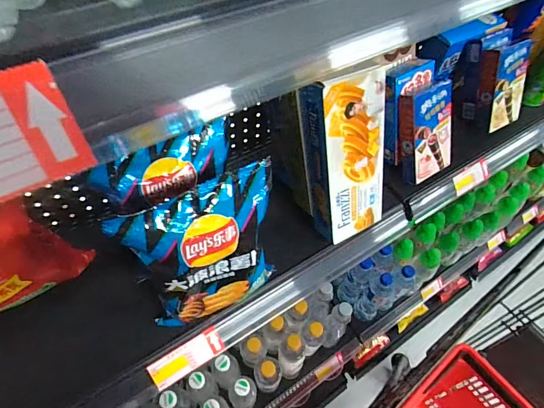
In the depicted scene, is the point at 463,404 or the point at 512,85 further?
the point at 463,404

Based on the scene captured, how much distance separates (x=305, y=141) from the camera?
0.454 m

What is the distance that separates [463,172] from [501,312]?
407 mm

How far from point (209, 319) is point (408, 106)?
16.55 inches

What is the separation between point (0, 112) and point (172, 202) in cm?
20.6

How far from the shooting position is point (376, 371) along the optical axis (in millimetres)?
1271

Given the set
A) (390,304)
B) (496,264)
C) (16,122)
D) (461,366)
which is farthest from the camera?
(496,264)

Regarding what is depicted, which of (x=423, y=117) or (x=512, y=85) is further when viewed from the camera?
(x=512, y=85)

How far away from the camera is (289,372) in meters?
0.856

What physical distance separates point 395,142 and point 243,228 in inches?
13.54

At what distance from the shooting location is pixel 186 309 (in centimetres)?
40.5

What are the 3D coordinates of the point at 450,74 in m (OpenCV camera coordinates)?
(0.331, -0.241, 0.659)

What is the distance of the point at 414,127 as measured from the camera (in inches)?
21.34

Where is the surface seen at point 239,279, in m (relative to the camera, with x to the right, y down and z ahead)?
(-0.037, 0.086, 0.402)

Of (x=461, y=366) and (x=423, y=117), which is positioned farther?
(x=461, y=366)

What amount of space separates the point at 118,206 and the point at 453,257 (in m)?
0.960

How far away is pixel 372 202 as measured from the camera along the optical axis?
507 mm

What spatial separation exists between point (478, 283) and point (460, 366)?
33.82 inches

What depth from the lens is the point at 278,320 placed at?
81.3 centimetres

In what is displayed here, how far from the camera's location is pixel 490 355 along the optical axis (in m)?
0.876

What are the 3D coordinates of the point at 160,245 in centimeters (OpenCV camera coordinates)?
(-10.1, 3.8, 32.2)

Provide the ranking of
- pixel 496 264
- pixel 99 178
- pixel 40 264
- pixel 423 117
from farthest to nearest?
1. pixel 496 264
2. pixel 423 117
3. pixel 40 264
4. pixel 99 178

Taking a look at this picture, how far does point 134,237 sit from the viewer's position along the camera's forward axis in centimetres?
31.2
